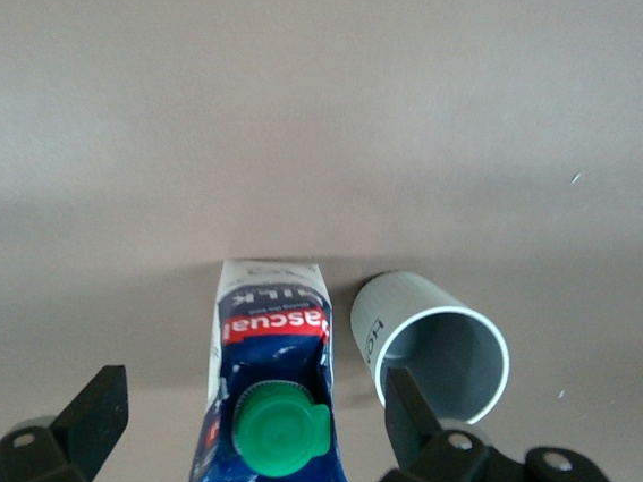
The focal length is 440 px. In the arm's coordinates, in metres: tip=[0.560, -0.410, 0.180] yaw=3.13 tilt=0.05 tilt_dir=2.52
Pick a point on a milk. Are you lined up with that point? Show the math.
Milk: at (271, 403)
Where the gripper would land: (257, 362)
Gap right in the picture ~ 0.005 m
Gap up in the picture ~ -0.009 m
Picture right, in the arm's axes = (cos(yaw), sin(yaw)) = (cos(3.13), sin(3.13)) = (-1.000, 0.012)
Picture up, in the arm's axes = (-sin(yaw), cos(yaw)) = (-0.012, -1.000)
Move = gap right * picture right + gap up * picture up = 0.005 * (-1.000, 0.012) + (-0.009) * (-0.012, -1.000) = (-0.005, 0.009) m
New position = tip + move = (0.560, -0.410) + (-0.005, 0.009) = (0.555, -0.401) m
Length of the move = sqrt((-0.005)**2 + 0.009**2) = 0.010 m
Lined up (within 0.02 m)? 0.010 < 0.02, so yes
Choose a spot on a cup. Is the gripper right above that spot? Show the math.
Cup: at (434, 352)
Where the gripper would land: (257, 362)
Gap right in the picture ~ 0.135 m
Gap up in the picture ~ -0.058 m (measured parallel to the ground, though from here the point appears above the landing spot)
Picture right, in the arm's axes = (cos(yaw), sin(yaw)) = (cos(3.13), sin(3.13)) = (-1.000, 0.012)
Picture up, in the arm's axes = (-sin(yaw), cos(yaw)) = (-0.012, -1.000)
Move = gap right * picture right + gap up * picture up = 0.135 * (-1.000, 0.012) + (-0.058) * (-0.012, -1.000) = (-0.134, 0.060) m
New position = tip + move = (0.560, -0.410) + (-0.134, 0.060) = (0.426, -0.350) m
Length of the move = sqrt((-0.134)**2 + 0.060**2) = 0.147 m
Lined up (within 0.02 m)? 0.147 >= 0.02, so no
